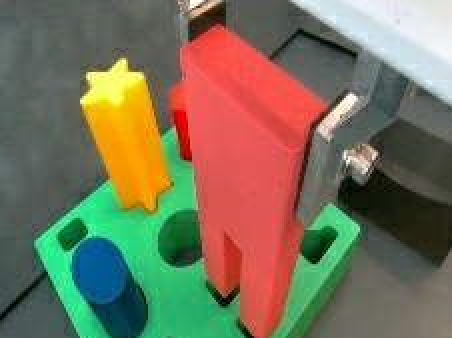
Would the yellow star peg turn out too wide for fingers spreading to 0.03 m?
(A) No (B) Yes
B
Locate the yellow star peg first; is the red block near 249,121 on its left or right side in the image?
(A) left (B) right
B
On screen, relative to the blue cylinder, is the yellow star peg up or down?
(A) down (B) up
B
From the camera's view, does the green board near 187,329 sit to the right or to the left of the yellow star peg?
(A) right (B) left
A
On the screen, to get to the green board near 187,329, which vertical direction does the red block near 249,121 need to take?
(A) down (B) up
A
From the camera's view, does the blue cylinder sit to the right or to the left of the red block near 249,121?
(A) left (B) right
A
